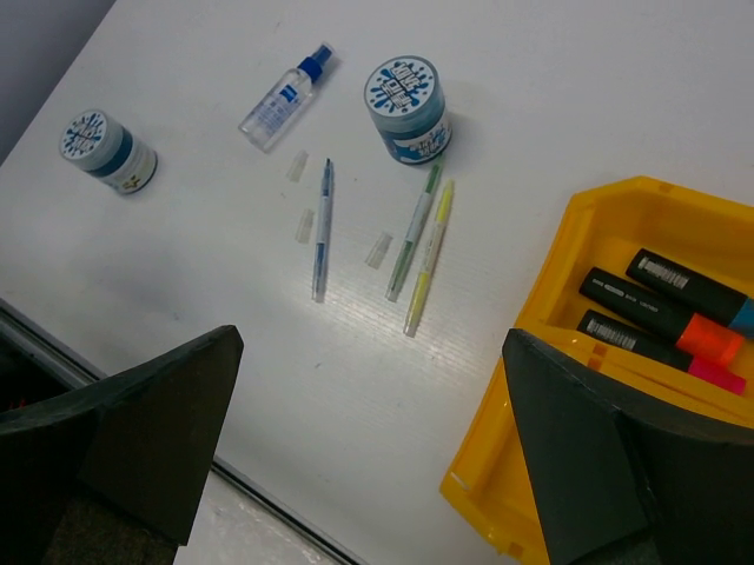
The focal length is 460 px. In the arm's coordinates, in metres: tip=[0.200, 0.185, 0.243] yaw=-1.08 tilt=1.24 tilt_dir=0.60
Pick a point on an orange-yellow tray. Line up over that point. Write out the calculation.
Orange-yellow tray: at (700, 230)
Spot straight below the gripper: (470, 403)
Gap right in the picture ≈ 0.162 m
Gap up in the picture ≈ 0.099 m
Picture right, in the arm's axes = (cos(yaw), sin(yaw)) = (cos(-1.08), sin(-1.08)) = (0.471, -0.882)
Picture up, in the arm's axes = (-sin(yaw), cos(yaw)) = (0.882, 0.471)
Move = gap right · picture right + gap up · picture up = 0.162 · (0.471, -0.882) + 0.099 · (0.882, 0.471) = (0.164, -0.096) m
Goal = tip + move = (0.200, 0.185) + (0.164, -0.096) = (0.364, 0.089) m
Length of the move = √(0.164² + (-0.096)²) = 0.190 m
Lined up already (within 0.02 m)? 0.190 ≥ 0.02, so no
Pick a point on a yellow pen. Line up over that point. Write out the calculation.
Yellow pen: at (443, 211)
Spot straight below the gripper: (470, 403)
Gap right in the picture ≈ -0.014 m
Gap up in the picture ≈ 0.161 m
Picture right, in the arm's axes = (cos(yaw), sin(yaw)) = (cos(-1.08), sin(-1.08)) = (0.471, -0.882)
Picture up, in the arm's axes = (-sin(yaw), cos(yaw)) = (0.882, 0.471)
Move = gap right · picture right + gap up · picture up = -0.014 · (0.471, -0.882) + 0.161 · (0.882, 0.471) = (0.135, 0.088) m
Goal = tip + move = (0.200, 0.185) + (0.135, 0.088) = (0.335, 0.273) m
Length of the move = √(0.135² + 0.088²) = 0.161 m
Lined up already (within 0.02 m)? 0.161 ≥ 0.02, so no
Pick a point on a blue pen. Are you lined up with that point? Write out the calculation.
Blue pen: at (325, 199)
Spot straight below the gripper: (470, 403)
Gap right in the picture ≈ -0.126 m
Gap up in the picture ≈ 0.191 m
Picture right, in the arm's axes = (cos(yaw), sin(yaw)) = (cos(-1.08), sin(-1.08)) = (0.471, -0.882)
Picture up, in the arm's axes = (-sin(yaw), cos(yaw)) = (0.882, 0.471)
Move = gap right · picture right + gap up · picture up = -0.126 · (0.471, -0.882) + 0.191 · (0.882, 0.471) = (0.109, 0.201) m
Goal = tip + move = (0.200, 0.185) + (0.109, 0.201) = (0.309, 0.386) m
Length of the move = √(0.109² + 0.201²) = 0.229 m
Lined up (within 0.02 m)? 0.229 ≥ 0.02, so no
